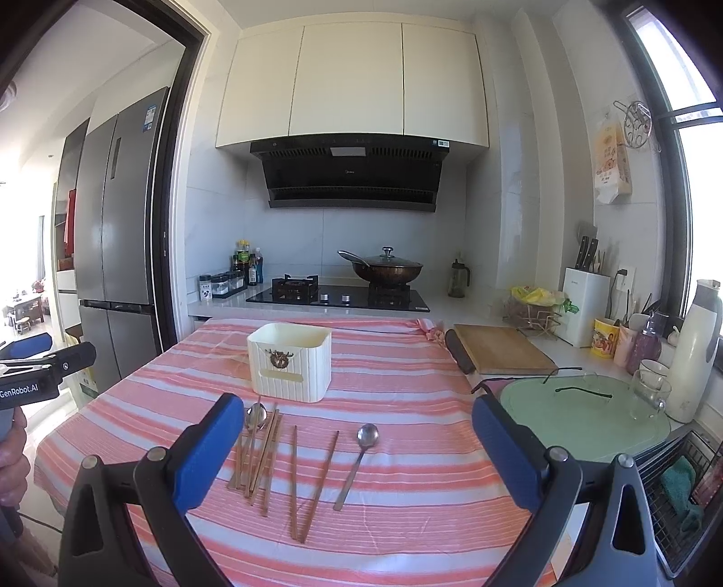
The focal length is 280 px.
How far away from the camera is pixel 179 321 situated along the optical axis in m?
0.975

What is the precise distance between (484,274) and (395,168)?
0.639 m

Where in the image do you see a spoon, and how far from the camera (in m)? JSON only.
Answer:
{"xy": [359, 460], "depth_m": 0.388}

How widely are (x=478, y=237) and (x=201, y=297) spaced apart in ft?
4.164

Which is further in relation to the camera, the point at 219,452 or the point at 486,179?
the point at 486,179

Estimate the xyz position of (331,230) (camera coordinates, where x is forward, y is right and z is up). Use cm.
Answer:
(146.0, -13.5, 44.7)

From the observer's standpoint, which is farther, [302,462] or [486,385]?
[486,385]

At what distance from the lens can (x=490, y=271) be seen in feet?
3.383

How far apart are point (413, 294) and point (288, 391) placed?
3.000ft

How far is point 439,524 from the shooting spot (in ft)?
0.868

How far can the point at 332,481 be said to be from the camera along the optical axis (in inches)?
13.50

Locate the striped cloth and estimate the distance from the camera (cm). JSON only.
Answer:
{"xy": [407, 361], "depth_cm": 73.4}

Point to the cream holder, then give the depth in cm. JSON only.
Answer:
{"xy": [289, 361], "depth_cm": 51.6}

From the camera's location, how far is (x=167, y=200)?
0.836m

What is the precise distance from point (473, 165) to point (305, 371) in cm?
128.6

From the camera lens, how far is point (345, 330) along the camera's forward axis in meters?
0.936

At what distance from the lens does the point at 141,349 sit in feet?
3.404

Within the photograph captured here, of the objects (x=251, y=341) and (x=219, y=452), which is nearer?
(x=219, y=452)

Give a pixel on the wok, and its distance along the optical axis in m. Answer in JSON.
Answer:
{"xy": [387, 268], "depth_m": 1.091}

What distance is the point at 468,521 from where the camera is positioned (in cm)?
26.1

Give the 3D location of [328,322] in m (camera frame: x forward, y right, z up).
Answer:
(0.944, -0.095, -0.033)
